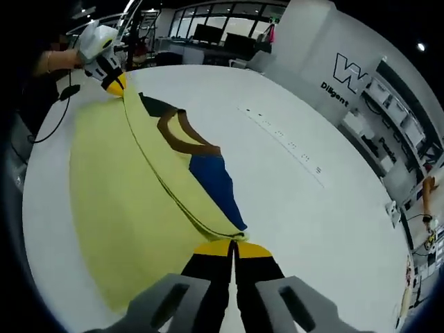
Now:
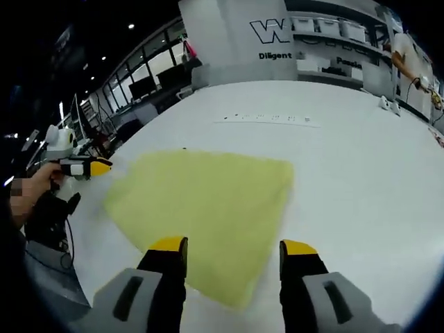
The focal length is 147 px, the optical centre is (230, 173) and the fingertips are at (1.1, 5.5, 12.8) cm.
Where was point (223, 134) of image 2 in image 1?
[233, 123]
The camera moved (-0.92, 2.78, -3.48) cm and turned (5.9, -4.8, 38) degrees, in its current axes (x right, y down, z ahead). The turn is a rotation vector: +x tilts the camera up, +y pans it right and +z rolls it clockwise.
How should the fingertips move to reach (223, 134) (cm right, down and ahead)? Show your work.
Match in image 1: (233, 123)
Lens distortion: small
With the camera's turn undone = (233, 123) rotated by (-5.9, 4.8, -38) degrees = (218, 143)
Shift in y = 143 - 134 = 9 px, too small to triangulate
Depth by eye ≈ 34.4 cm
Right of the camera ≈ -1.7 cm
Down from the camera ≈ -9.5 cm
Offset = (right, down, depth) - fingertips = (-1.7, -9.5, 34.4) - (1.1, 5.5, 12.8) = (-2.8, -15.0, 21.6) cm
Would the fingertips close on that exact spot? no
